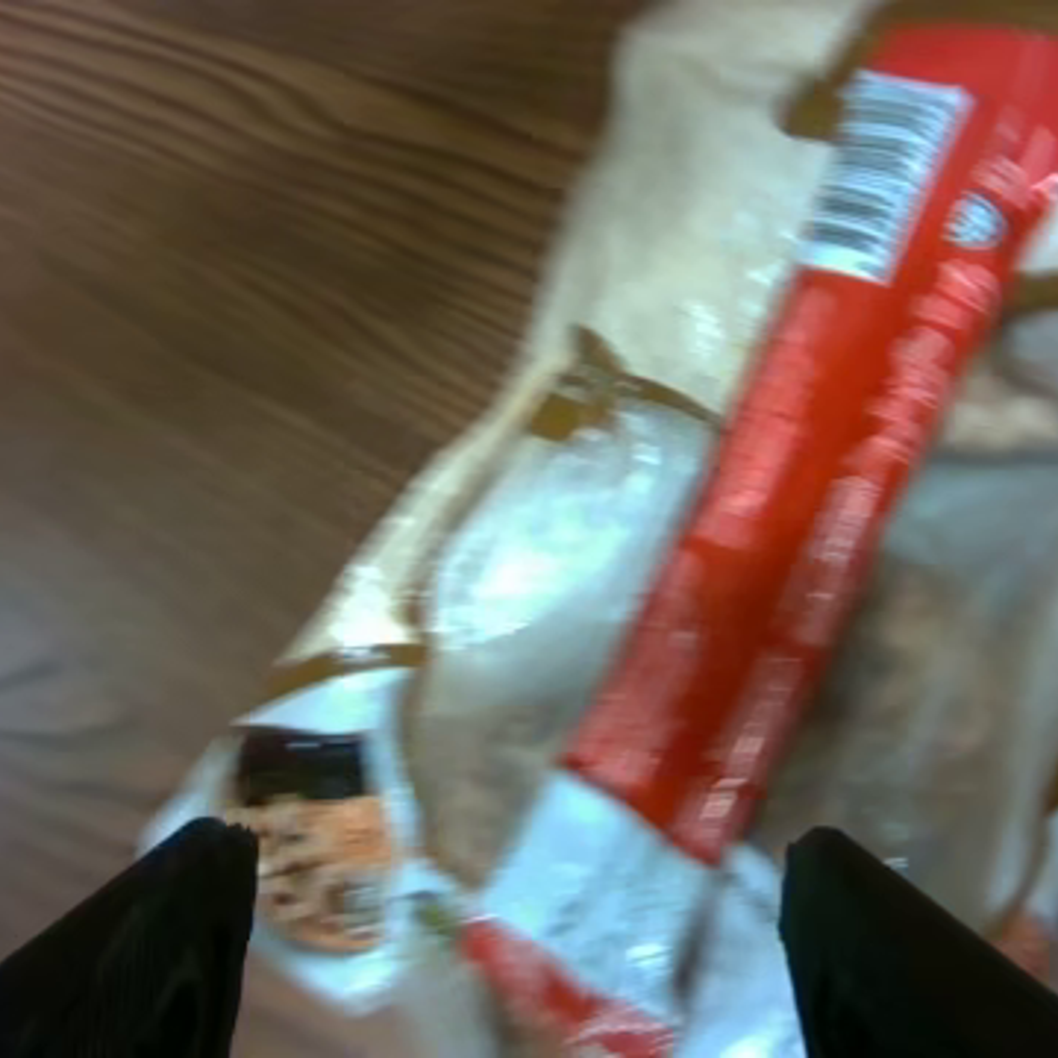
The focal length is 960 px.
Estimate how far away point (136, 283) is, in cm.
25.4
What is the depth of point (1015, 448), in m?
0.140
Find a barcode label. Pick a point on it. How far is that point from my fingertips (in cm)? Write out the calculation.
Where the fingertips would meet: pixel (521, 876), depth ≈ 9.5 cm
Barcode label: pixel (900, 121), depth ≈ 14.2 cm
Forward = object depth - fingertip depth = 14.2 - 9.5 = 4.7 cm
Right of the fingertips ≈ 5.7 cm
Down from the fingertips ≈ -9.5 cm
Total distance = sqrt(forward^2 + right^2 + down^2) = sqrt(4.7^2 + 5.7^2 + (-9.5)^2) = 12.0 cm
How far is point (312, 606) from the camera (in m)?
0.214
